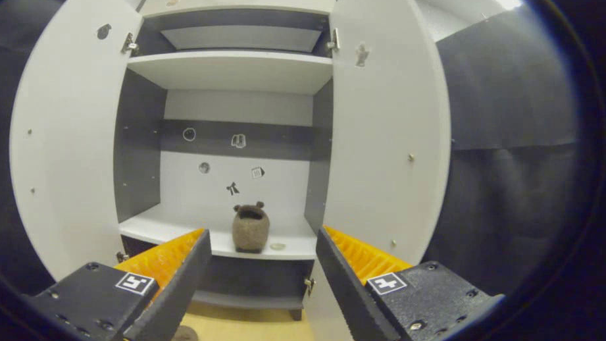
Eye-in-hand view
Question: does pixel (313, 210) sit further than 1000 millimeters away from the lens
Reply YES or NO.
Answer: NO

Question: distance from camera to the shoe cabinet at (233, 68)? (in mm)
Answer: Around 406 millimeters.

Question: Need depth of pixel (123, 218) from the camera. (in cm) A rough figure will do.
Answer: Its depth is about 37 centimeters.

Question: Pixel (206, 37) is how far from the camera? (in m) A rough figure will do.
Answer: It's about 0.46 meters away.

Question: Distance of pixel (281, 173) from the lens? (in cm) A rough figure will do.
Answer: That's 67 centimeters.

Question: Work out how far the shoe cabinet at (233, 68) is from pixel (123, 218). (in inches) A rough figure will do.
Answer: approx 20 inches

